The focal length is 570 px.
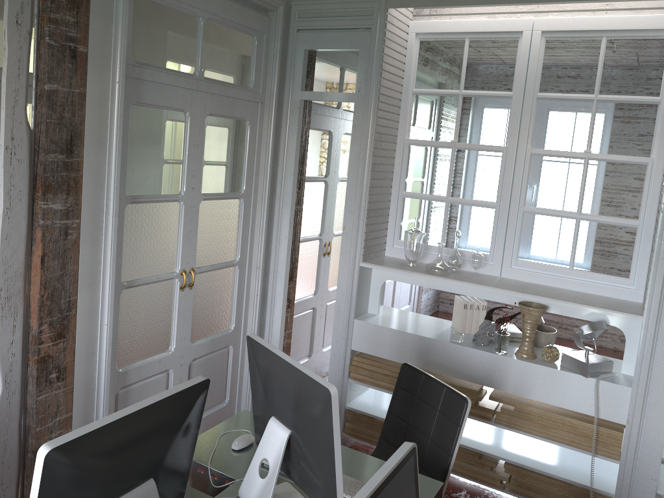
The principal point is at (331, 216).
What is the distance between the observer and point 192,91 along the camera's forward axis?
294 centimetres

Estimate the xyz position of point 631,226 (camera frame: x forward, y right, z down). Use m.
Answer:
(3.00, 1.56, 0.05)

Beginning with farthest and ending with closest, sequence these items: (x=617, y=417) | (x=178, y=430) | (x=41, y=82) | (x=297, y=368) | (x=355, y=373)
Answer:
1. (x=355, y=373)
2. (x=617, y=417)
3. (x=41, y=82)
4. (x=297, y=368)
5. (x=178, y=430)

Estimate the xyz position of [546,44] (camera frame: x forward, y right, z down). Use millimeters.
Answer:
(3162, 1180, -950)

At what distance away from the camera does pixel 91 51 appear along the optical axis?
7.70 feet

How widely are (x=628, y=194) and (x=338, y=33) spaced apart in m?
1.83

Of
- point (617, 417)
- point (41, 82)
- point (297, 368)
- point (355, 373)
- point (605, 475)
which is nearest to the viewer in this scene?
point (297, 368)

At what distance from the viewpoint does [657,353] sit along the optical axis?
267cm

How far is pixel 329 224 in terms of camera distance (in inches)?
174

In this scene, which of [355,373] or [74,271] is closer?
[74,271]

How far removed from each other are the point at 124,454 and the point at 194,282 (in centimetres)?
192

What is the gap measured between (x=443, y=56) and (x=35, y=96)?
2.25 meters

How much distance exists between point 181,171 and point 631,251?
94.0 inches

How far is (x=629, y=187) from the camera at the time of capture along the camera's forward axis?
3005 mm

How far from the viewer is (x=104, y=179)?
249 centimetres

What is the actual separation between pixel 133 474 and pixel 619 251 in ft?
8.71

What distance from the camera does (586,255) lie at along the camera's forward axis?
3.12 metres

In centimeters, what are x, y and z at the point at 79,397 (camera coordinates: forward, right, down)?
(253, -111, 80)

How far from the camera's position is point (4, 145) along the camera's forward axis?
2.13m

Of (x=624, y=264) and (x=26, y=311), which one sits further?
(x=624, y=264)

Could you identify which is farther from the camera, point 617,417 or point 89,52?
point 617,417

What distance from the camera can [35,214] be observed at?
2.27 metres

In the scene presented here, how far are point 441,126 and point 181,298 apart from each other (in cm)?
181
